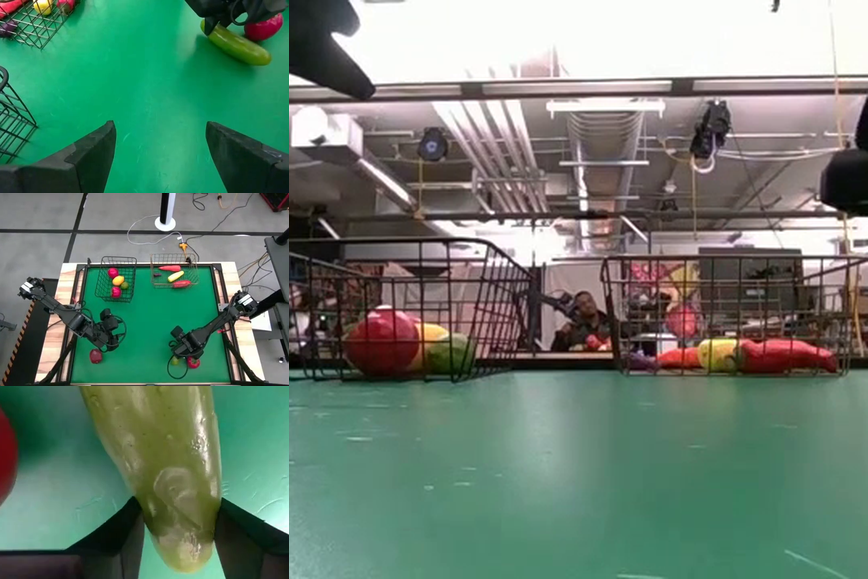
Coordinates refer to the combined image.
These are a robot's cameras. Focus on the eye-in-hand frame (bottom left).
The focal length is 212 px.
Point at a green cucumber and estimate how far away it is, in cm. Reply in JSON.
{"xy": [170, 433], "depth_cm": 7.5}
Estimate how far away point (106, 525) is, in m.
0.073
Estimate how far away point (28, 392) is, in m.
0.100
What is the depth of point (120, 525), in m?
0.073
